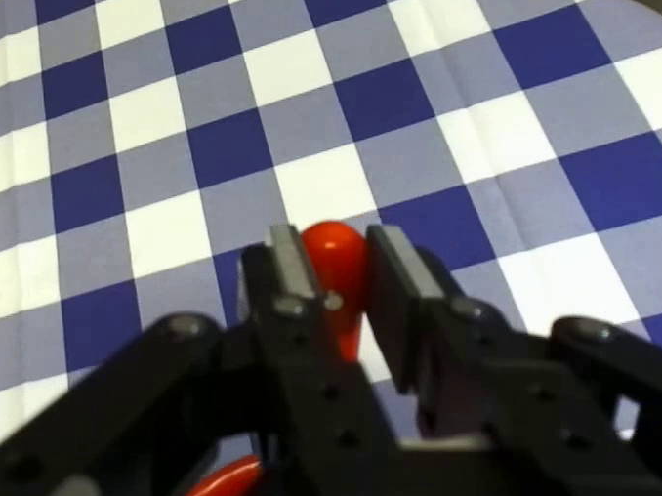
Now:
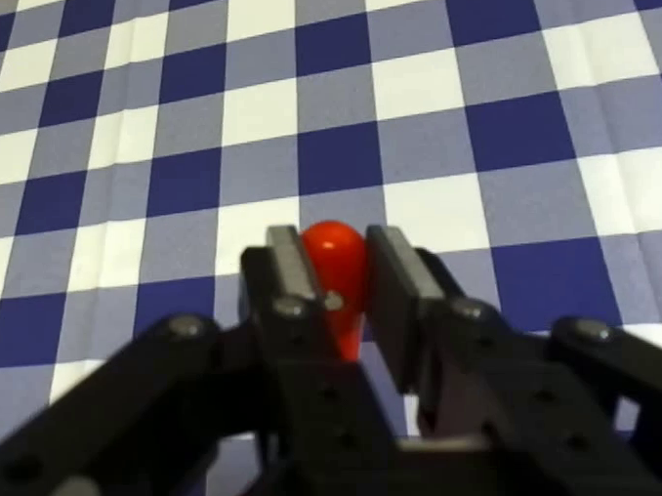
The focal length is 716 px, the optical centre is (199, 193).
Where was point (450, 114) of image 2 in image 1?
[321, 92]
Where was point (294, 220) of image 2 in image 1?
[201, 214]
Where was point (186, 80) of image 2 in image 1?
[68, 93]
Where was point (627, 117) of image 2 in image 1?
[471, 73]
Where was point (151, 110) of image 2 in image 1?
[40, 128]
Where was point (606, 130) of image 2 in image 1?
[456, 87]
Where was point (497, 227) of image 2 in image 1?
[380, 189]
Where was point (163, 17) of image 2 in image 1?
[33, 32]
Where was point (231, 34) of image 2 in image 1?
[105, 41]
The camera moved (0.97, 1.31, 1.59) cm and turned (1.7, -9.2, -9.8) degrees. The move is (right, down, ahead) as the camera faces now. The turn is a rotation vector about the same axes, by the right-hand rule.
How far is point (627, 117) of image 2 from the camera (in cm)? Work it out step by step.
Match in image 1: (471, 73)
Lens distortion: small
With the camera's turn undone = (471, 73) rotated by (-1.7, 9.2, 9.8) degrees = (627, 148)
Shift in y = 148 - 117 = 31 px
Pixels from centre = 148 - 193 = -45 px
Depth = (focal length * move down - pixels from centre * move ahead) / shift = (716 * 1.31 - (-45) * 1.59) / 31 = (937.96 - (-71.55)) / 31 = 1009.51 / 31 = 32.6 cm
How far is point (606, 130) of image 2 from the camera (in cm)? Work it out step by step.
Match in image 1: (456, 87)
Lens distortion: small
With the camera's turn undone = (456, 87) rotated by (-1.7, 9.2, 9.8) degrees = (607, 160)
Shift in y = 160 - 130 = 30 px
Pixels from centre = 160 - 193 = -33 px
Depth = (focal length * move down - pixels from centre * move ahead) / shift = (716 * 1.31 - (-33) * 1.59) / 30 = (937.96 - (-52.47)) / 30 = 990.43 / 30 = 33.0 cm
